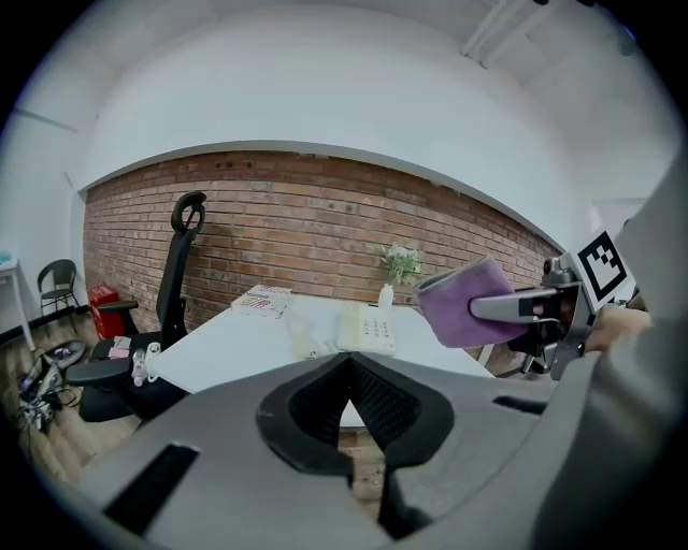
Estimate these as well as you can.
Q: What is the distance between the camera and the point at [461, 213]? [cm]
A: 80.4
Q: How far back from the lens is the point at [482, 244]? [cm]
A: 84.8
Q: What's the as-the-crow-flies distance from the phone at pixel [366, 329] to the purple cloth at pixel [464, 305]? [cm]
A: 31.0
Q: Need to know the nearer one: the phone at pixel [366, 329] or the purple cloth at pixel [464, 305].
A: purple cloth
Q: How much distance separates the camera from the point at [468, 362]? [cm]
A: 37.2
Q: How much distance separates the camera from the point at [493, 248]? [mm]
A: 863
